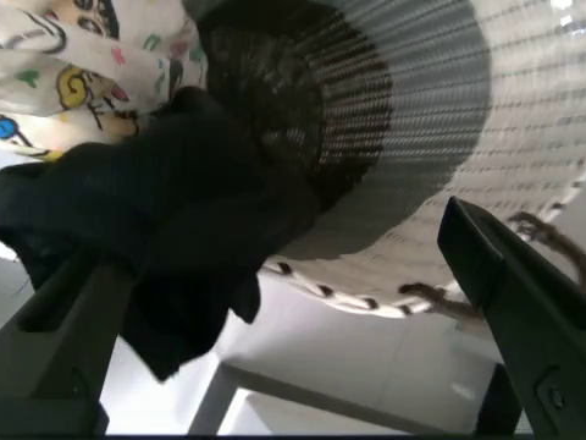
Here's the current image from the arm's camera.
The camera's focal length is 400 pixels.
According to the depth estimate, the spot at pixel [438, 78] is 56 cm from the camera.
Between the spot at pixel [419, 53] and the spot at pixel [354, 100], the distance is 14 cm.
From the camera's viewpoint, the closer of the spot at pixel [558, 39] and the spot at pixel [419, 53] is the spot at pixel [558, 39].
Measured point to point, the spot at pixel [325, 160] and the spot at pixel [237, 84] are 20 cm apart.
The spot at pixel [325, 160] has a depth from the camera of 70 cm.
